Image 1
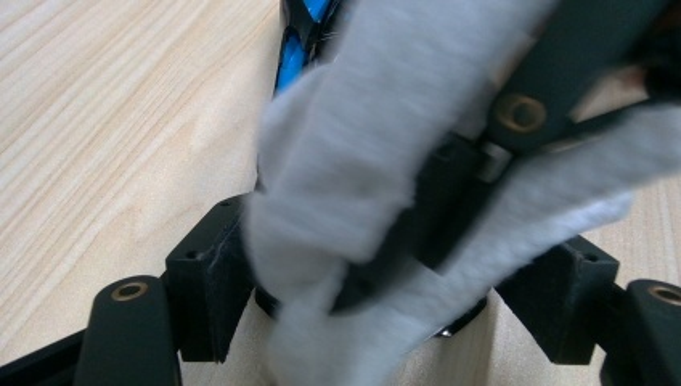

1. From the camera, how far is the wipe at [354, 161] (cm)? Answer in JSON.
{"result_cm": 5.0}
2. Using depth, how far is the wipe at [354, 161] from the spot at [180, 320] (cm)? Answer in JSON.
{"result_cm": 4.4}
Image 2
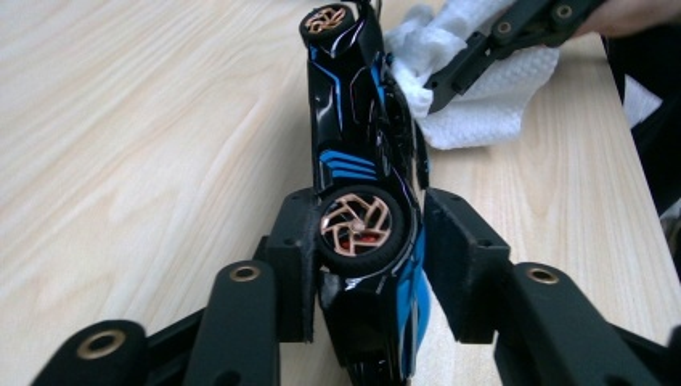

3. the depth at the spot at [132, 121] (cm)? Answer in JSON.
{"result_cm": 17.3}
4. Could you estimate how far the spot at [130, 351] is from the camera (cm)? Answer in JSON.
{"result_cm": 5.2}
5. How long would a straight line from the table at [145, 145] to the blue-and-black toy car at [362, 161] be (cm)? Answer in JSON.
{"result_cm": 12.3}
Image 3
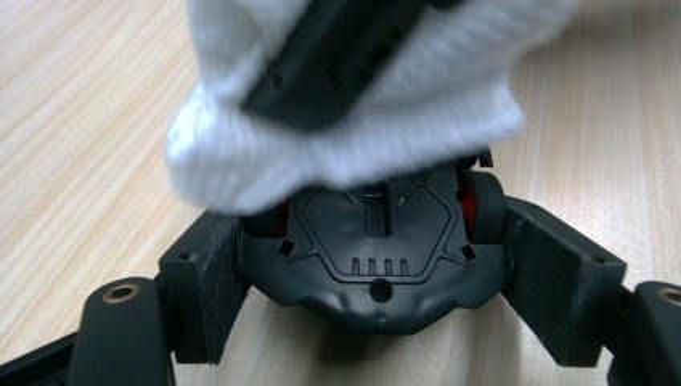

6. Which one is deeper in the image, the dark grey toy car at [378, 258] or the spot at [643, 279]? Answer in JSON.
{"result": "spot at [643, 279]"}
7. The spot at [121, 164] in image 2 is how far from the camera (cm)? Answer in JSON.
{"result_cm": 15.7}
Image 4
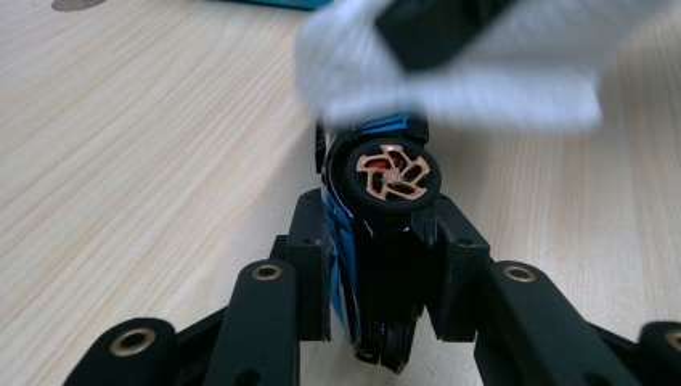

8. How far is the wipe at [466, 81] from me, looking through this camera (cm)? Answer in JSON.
{"result_cm": 9.1}
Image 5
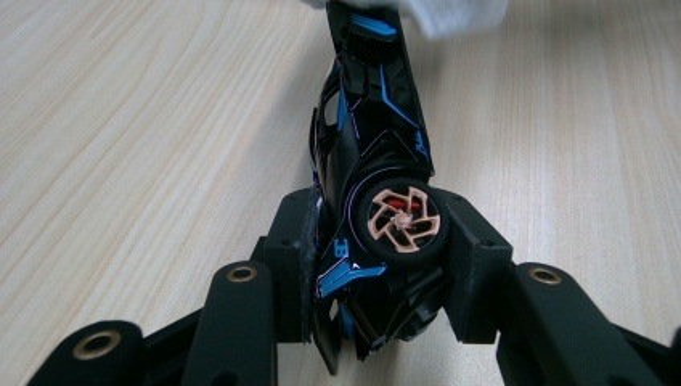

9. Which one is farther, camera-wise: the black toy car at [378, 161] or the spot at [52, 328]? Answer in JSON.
{"result": "spot at [52, 328]"}
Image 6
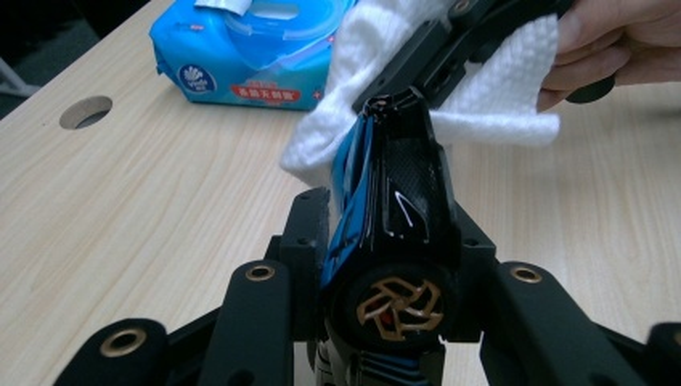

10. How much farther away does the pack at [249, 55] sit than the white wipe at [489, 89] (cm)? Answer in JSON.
{"result_cm": 12.6}
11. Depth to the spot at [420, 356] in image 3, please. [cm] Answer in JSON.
{"result_cm": 9.8}
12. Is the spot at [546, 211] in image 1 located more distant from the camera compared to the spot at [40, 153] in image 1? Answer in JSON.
{"result": false}
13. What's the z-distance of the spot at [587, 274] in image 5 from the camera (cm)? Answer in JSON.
{"result_cm": 13.7}
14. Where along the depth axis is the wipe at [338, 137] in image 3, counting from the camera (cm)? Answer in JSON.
{"result_cm": 8.4}
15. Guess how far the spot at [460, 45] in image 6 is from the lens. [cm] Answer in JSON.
{"result_cm": 14.1}
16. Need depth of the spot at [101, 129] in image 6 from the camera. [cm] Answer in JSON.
{"result_cm": 31.7}
